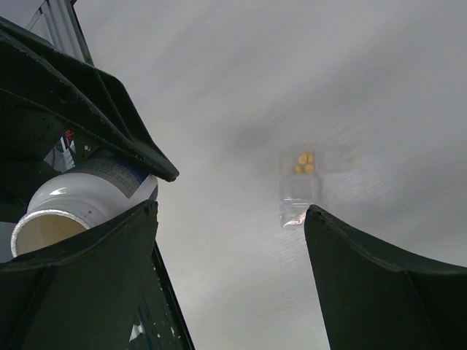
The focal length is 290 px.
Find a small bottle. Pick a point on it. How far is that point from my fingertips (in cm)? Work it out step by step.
Where the fingertips would meet: at (229, 209), depth ≈ 14.9 cm
Small bottle: at (82, 198), depth ≈ 12.2 cm
Forward = object depth - fingertip depth = 12.2 - 14.9 = -2.7 cm
Right of the fingertips ≈ -6.3 cm
Down from the fingertips ≈ -0.8 cm
Distance = √(forward² + right² + down²) = √((-2.7)² + (-6.3)² + (-0.8)²) = 6.9 cm
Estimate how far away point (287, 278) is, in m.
0.325
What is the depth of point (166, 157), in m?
0.193
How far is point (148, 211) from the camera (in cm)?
13.8
